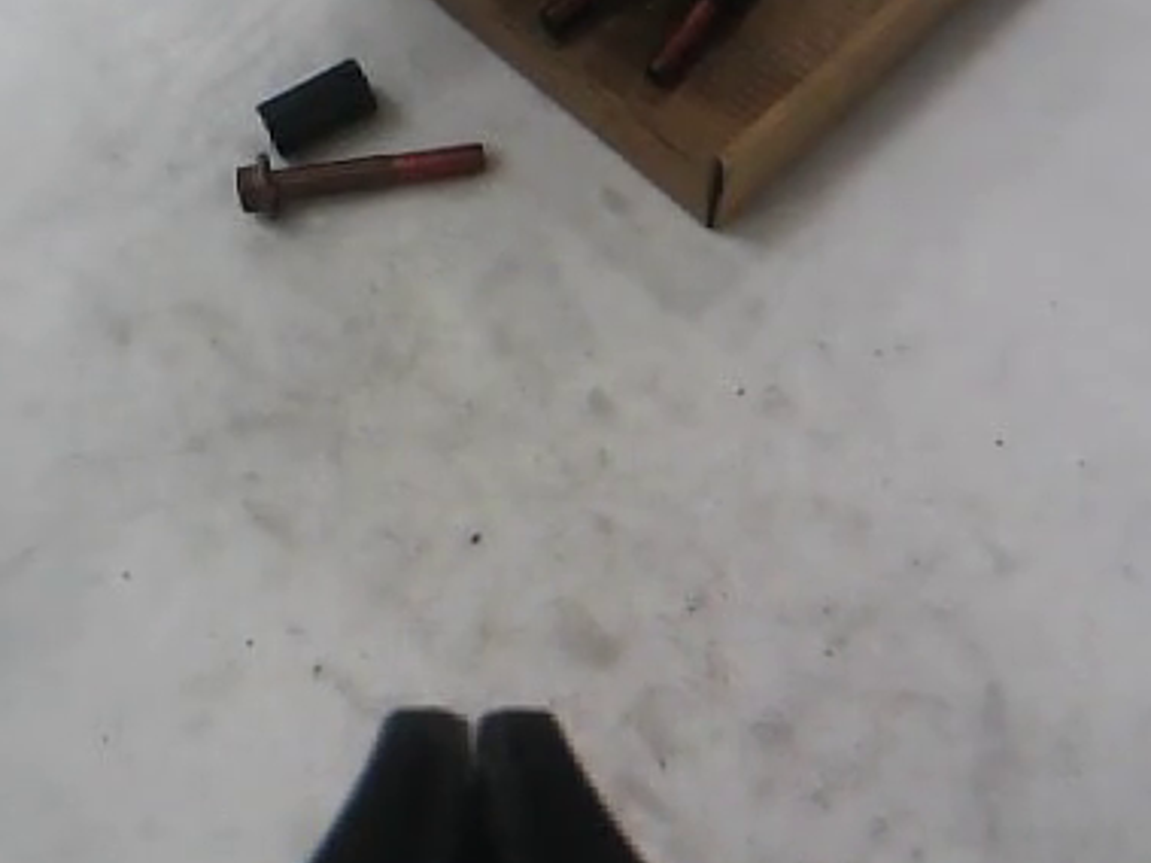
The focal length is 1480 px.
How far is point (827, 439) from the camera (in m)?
0.402
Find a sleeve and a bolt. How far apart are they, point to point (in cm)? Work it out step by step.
Sleeve: pixel (314, 107), depth ≈ 44.4 cm
Bolt: pixel (365, 174), depth ≈ 44.0 cm
Gap in the image plane ≈ 2.6 cm
Depth gap = 44.4 − 44.0 = 0.4 cm
Distance = √(gap in the image plane² + depth gap²) = √(2.6² + 0.4²) = 2.6 cm
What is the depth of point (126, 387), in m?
0.436
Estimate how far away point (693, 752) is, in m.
0.379
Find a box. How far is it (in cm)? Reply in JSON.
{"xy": [891, 28], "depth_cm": 40.4}
